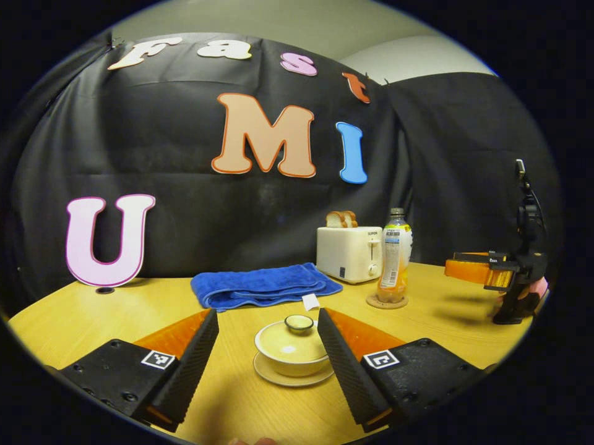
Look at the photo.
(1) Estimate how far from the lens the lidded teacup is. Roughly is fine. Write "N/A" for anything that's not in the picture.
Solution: about 15 cm
